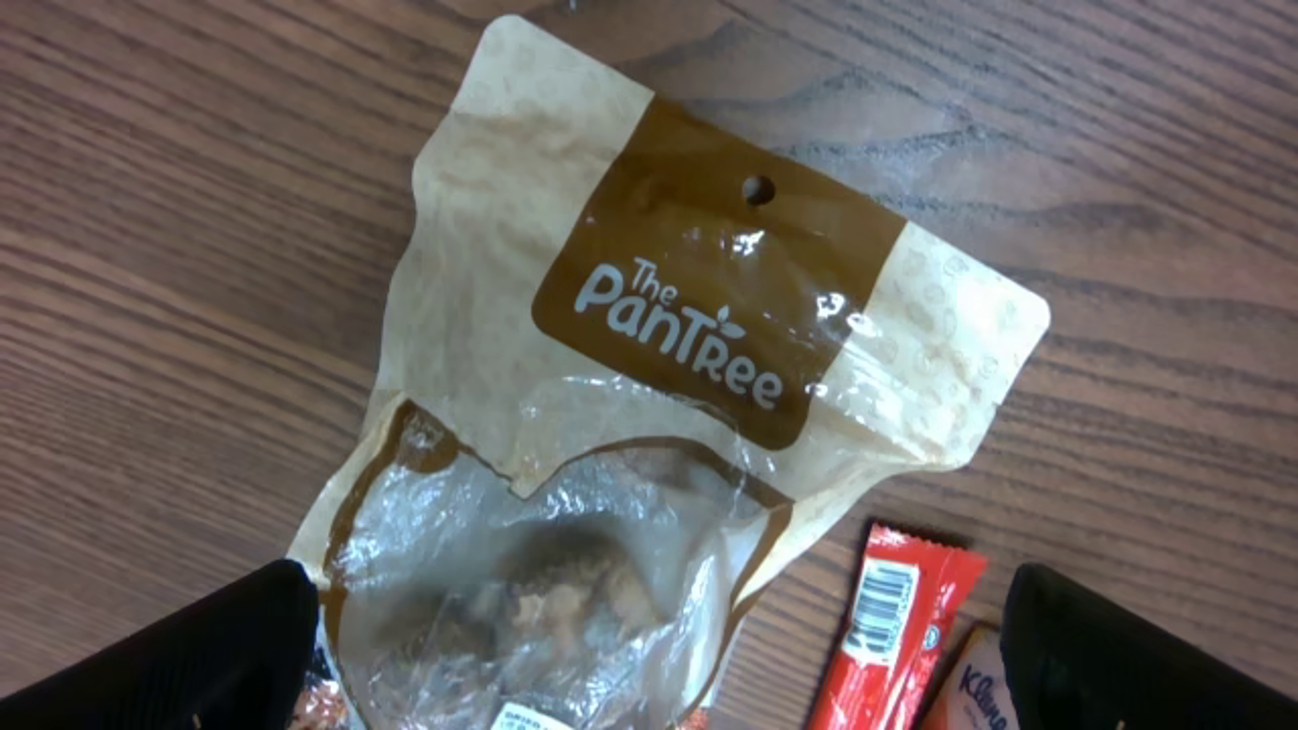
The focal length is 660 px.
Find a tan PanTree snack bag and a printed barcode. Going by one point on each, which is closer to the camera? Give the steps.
Tan PanTree snack bag: pixel (696, 345), depth ≈ 15.4 cm
Printed barcode: pixel (885, 597), depth ≈ 18.9 cm
Comparison: 15.4 < 18.9
Closer to the camera: tan PanTree snack bag
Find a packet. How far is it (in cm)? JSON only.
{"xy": [921, 574], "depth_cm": 18.8}
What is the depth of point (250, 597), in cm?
7.7
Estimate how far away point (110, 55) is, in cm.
16.7
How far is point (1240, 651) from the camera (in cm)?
20.0
